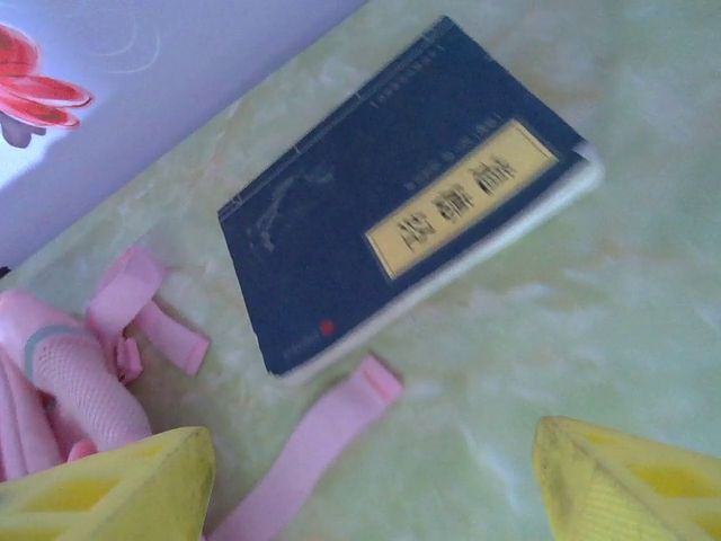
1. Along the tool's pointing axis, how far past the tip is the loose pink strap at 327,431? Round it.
10 cm
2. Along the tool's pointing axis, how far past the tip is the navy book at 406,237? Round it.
14 cm
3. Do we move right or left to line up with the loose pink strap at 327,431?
left
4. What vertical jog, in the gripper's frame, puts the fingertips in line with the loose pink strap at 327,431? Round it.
10 cm down
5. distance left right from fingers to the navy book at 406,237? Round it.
2 cm right
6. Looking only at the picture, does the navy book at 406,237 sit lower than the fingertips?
no
